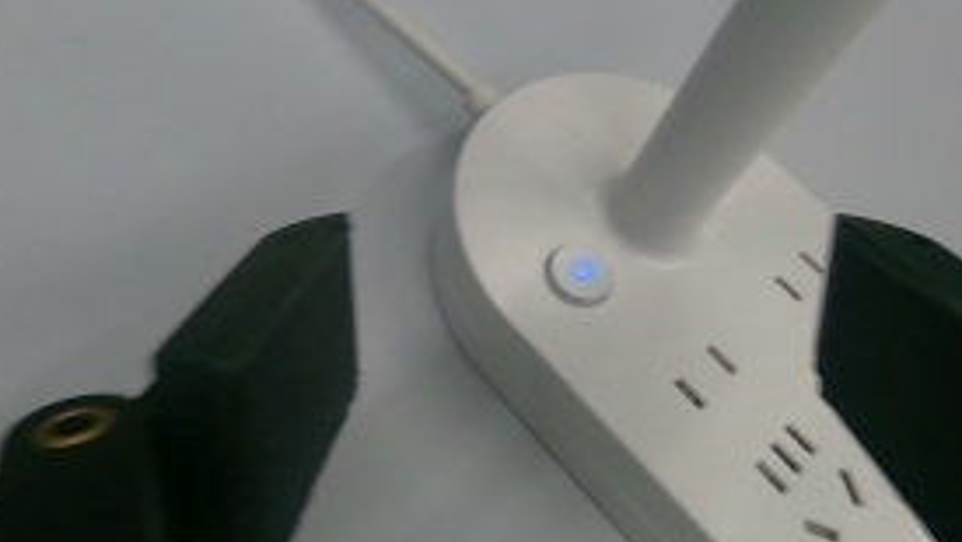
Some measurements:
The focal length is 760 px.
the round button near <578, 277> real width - 1.6 centimetres
